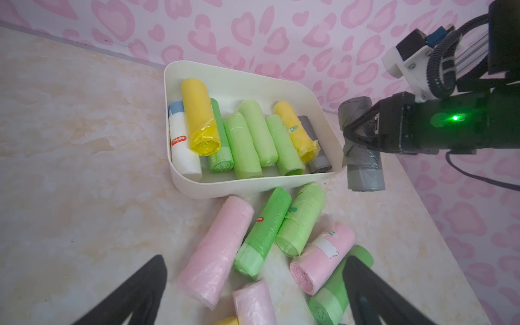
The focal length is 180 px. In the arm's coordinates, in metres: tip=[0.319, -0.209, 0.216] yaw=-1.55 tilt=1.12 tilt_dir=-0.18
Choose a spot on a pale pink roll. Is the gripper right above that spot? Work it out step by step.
Pale pink roll: pixel (201, 280)
Where the gripper would land: (202, 284)
Offset right in the picture: about -0.003 m
Offset up in the picture: about 0.004 m
Picture right, in the arm's axes = (cos(yaw), sin(yaw)) = (cos(-1.55), sin(-1.55)) = (0.021, -1.000)
Picture up, in the arm's axes = (-sin(yaw), cos(yaw)) = (1.000, 0.021)
Move = offset right * picture right + offset up * picture up = -0.003 * (0.021, -1.000) + 0.004 * (1.000, 0.021) = (0.004, 0.003) m
Goal = tip + move = (0.319, -0.209) + (0.004, 0.003) = (0.323, -0.206) m
Length of the move = sqrt(0.004^2 + 0.003^2) = 0.005 m
Lined up (within 0.02 m)? 0.005 < 0.02, so yes
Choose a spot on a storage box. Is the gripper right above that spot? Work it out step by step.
Storage box: pixel (233, 86)
Where the gripper would land: (202, 284)
Offset right in the picture: about 0.011 m
Offset up in the picture: about 0.369 m
Picture right, in the arm's axes = (cos(yaw), sin(yaw)) = (cos(-1.55), sin(-1.55)) = (0.021, -1.000)
Picture up, in the arm's axes = (-sin(yaw), cos(yaw)) = (1.000, 0.021)
Move = offset right * picture right + offset up * picture up = 0.011 * (0.021, -1.000) + 0.369 * (1.000, 0.021) = (0.369, -0.003) m
Goal = tip + move = (0.319, -0.209) + (0.369, -0.003) = (0.688, -0.212) m
Length of the move = sqrt(0.369^2 + (-0.003)^2) = 0.369 m
Lined up (within 0.02 m)? 0.369 >= 0.02, so no
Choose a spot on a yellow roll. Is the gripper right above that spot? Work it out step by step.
Yellow roll: pixel (204, 138)
Where the gripper would land: (202, 284)
Offset right in the picture: about -0.032 m
Offset up in the picture: about 0.176 m
Picture right, in the arm's axes = (cos(yaw), sin(yaw)) = (cos(-1.55), sin(-1.55)) = (0.021, -1.000)
Picture up, in the arm's axes = (-sin(yaw), cos(yaw)) = (1.000, 0.021)
Move = offset right * picture right + offset up * picture up = -0.032 * (0.021, -1.000) + 0.176 * (1.000, 0.021) = (0.175, 0.036) m
Goal = tip + move = (0.319, -0.209) + (0.175, 0.036) = (0.494, -0.173) m
Length of the move = sqrt(0.175^2 + 0.036^2) = 0.179 m
Lined up (within 0.02 m)? 0.179 >= 0.02, so no
